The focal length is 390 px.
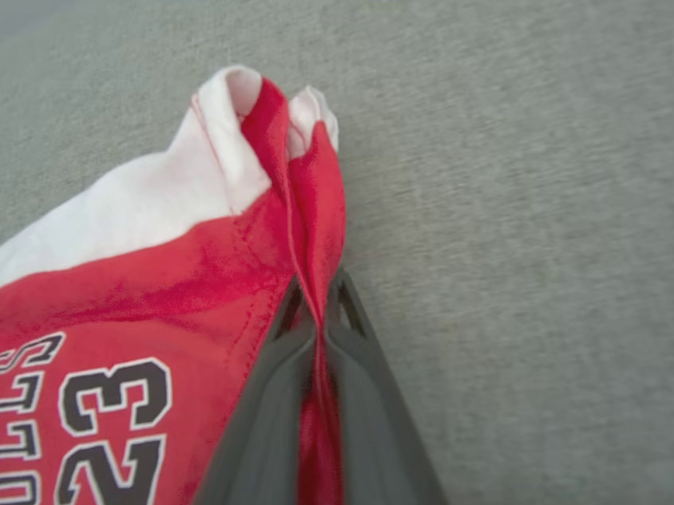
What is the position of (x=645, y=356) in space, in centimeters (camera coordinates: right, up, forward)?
(6.8, -2.3, 9.1)

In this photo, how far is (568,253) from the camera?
9.9 centimetres

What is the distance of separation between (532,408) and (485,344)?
0.02 meters

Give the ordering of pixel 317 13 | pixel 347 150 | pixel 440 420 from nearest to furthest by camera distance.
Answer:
1. pixel 440 420
2. pixel 347 150
3. pixel 317 13

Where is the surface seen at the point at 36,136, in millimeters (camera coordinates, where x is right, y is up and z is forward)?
(-128, 50, 156)

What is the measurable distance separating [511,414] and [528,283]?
1.21 inches

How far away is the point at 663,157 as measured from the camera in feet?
0.33

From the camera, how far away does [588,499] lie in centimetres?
8.6

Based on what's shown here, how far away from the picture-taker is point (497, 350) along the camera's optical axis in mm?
97

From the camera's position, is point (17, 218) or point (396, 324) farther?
point (17, 218)

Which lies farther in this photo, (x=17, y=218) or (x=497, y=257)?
(x=17, y=218)

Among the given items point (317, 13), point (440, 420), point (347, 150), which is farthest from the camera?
point (317, 13)

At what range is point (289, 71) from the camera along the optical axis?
13.3 cm

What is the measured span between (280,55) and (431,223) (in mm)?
81

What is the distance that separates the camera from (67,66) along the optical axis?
16.9cm

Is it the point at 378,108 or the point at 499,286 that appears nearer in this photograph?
the point at 499,286

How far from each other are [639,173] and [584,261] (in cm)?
2.7

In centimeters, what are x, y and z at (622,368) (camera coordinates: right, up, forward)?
(6.3, -2.6, 9.1)

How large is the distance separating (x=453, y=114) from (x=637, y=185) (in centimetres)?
4.8

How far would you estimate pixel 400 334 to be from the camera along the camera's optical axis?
0.10 m

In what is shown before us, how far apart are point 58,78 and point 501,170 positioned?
0.620 ft

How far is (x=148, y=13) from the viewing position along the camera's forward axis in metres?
0.17

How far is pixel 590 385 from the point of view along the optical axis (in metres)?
0.09
